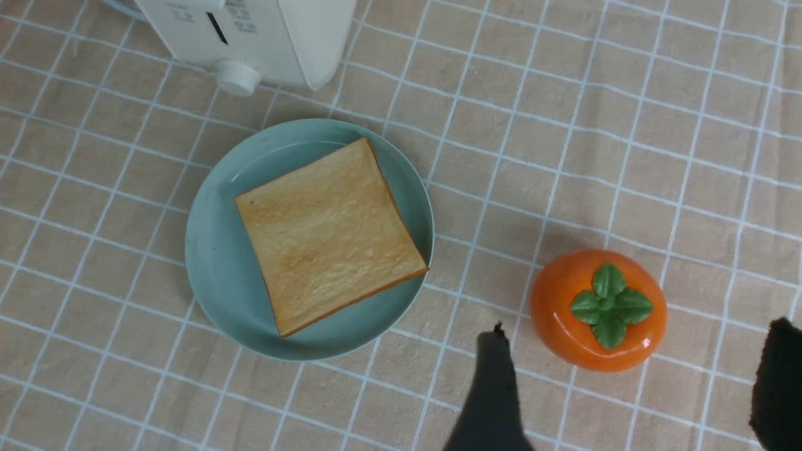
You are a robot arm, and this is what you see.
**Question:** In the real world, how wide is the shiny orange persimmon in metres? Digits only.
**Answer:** 0.087

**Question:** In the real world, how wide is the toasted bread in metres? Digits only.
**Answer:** 0.105

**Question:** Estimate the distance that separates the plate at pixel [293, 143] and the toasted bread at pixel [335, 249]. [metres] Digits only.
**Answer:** 0.102

